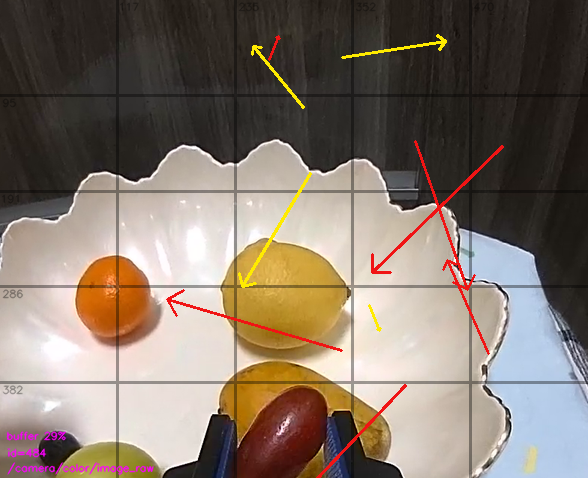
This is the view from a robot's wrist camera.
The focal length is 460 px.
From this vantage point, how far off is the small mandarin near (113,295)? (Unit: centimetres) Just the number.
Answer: 23.9
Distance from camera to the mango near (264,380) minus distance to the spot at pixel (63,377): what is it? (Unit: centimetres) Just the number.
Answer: -4.7
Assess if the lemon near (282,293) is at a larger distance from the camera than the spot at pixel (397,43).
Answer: no
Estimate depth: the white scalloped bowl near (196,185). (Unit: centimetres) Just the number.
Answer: 30.0
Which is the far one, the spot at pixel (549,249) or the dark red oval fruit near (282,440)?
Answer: spot at pixel (549,249)
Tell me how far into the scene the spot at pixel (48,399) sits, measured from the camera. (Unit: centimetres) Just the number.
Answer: 22.1
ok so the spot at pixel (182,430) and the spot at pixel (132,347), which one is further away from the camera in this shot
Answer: spot at pixel (132,347)
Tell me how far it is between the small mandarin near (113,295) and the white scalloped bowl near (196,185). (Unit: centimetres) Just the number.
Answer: 9.6
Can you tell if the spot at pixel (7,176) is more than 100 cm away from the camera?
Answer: no
